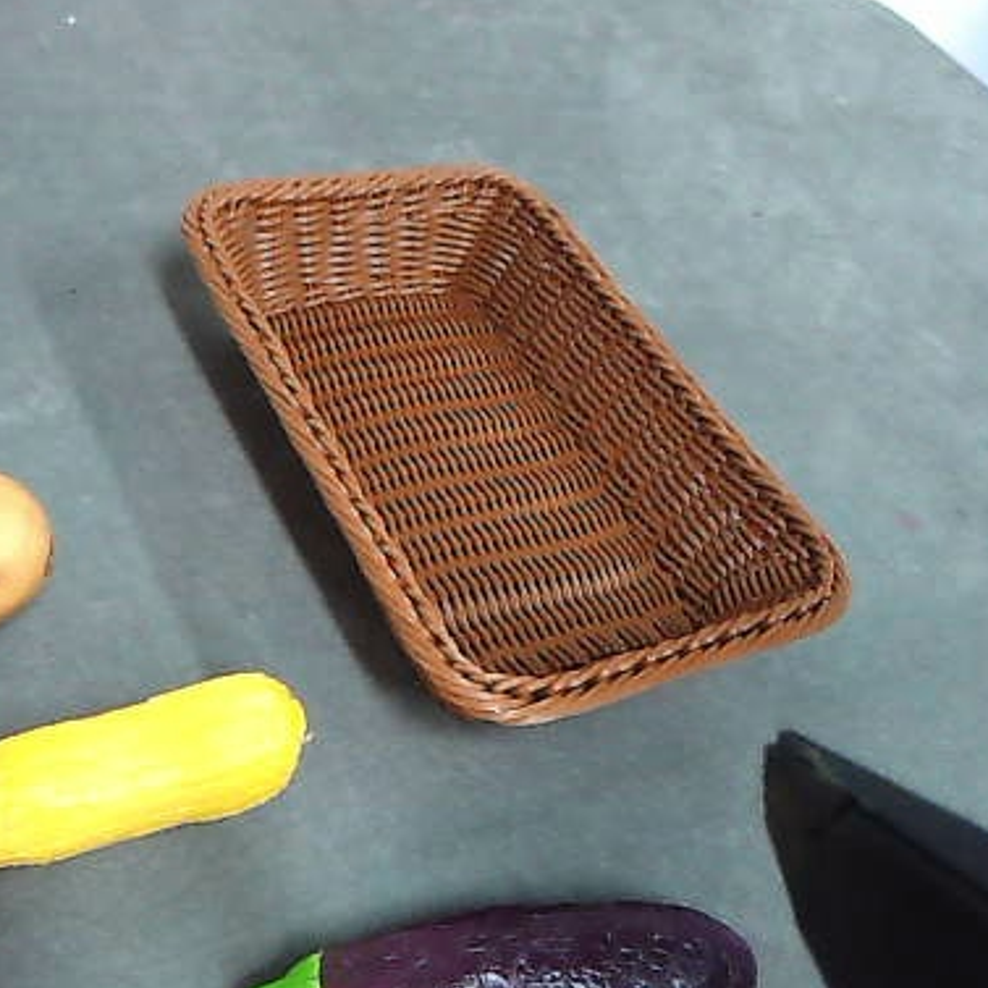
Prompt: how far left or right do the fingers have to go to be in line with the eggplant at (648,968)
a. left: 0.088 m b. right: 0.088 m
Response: b.

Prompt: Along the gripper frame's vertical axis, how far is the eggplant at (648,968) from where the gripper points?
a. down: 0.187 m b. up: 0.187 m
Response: a.

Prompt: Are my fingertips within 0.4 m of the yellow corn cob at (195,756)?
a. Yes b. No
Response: a.

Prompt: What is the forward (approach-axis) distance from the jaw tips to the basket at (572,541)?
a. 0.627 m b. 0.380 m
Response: b.

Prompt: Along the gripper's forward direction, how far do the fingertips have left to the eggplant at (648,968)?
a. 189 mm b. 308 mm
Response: a.

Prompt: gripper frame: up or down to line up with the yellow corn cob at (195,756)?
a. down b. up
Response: a.

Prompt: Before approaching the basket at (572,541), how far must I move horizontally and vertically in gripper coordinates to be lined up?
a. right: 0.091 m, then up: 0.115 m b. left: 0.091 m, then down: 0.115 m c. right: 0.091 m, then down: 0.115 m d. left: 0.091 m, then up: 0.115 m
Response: c.

